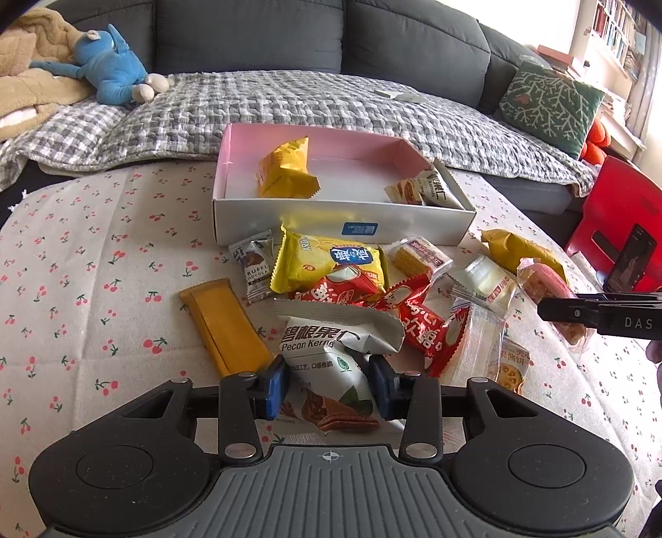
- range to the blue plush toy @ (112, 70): 16.4 in
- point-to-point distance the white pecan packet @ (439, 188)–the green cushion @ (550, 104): 39.8 in
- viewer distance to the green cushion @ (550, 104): 30.2 in
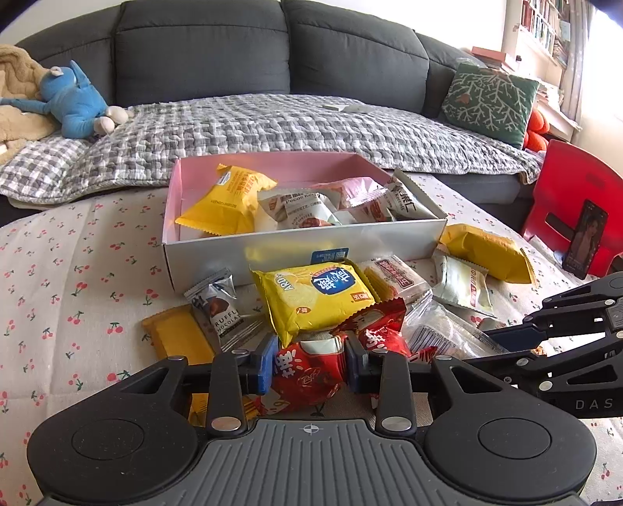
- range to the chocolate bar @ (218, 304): 7.4 in
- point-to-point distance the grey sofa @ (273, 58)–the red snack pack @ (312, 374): 37.7 in
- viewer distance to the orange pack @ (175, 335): 6.8 in
